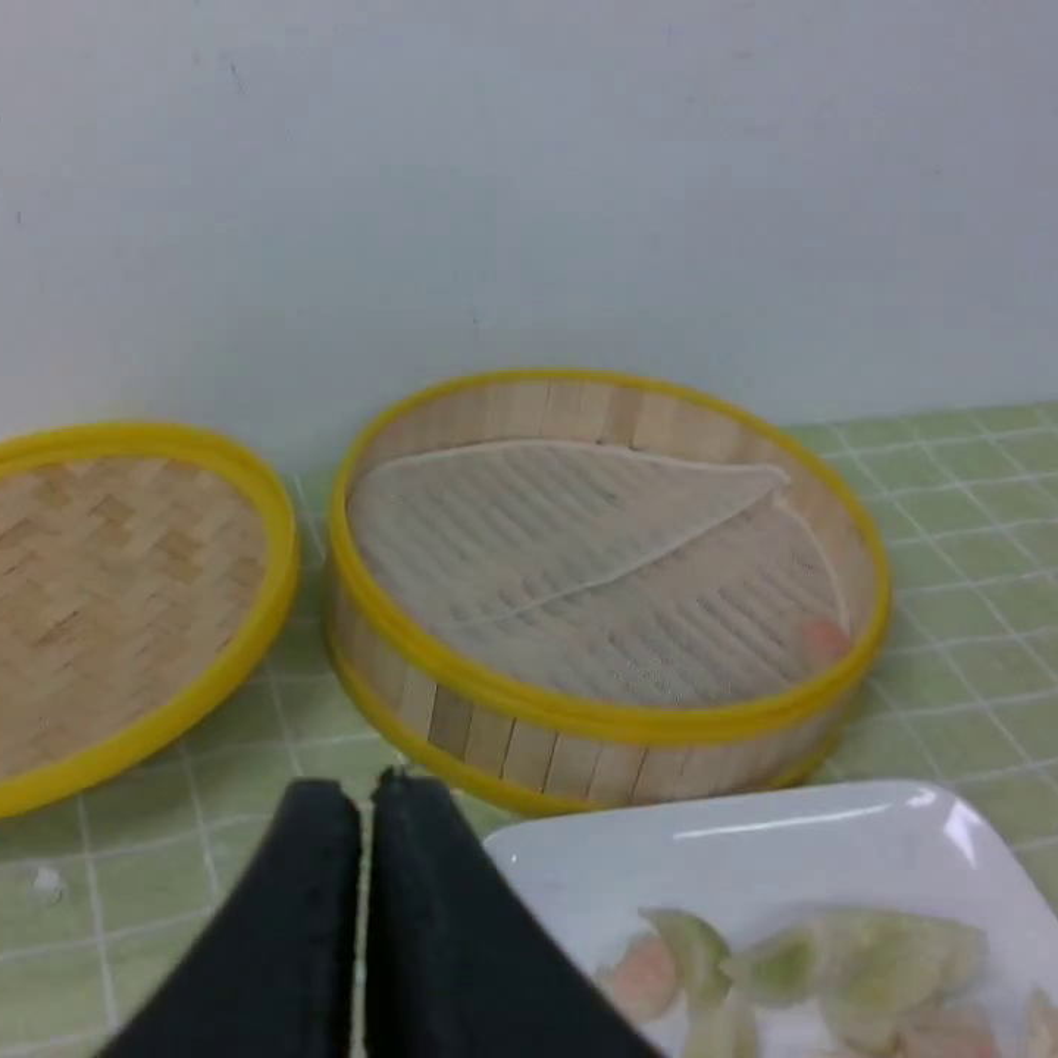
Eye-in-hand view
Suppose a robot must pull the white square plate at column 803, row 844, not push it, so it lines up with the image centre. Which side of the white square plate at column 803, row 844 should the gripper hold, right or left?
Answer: left
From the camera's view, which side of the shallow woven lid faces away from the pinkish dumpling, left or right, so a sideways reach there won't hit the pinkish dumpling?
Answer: left
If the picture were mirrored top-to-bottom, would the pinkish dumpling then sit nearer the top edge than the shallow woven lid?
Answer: yes
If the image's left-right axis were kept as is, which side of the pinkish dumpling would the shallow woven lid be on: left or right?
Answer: left
